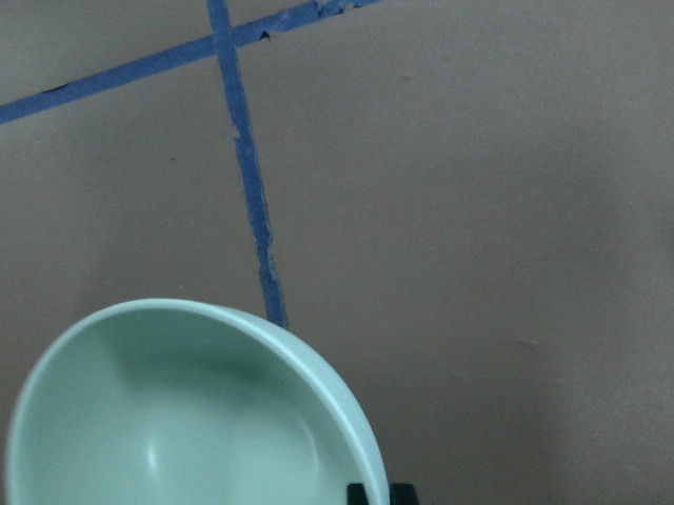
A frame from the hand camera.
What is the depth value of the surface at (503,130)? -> 20.6 cm
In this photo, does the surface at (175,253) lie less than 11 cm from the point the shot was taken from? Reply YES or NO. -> NO
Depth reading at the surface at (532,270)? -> 20.4 cm
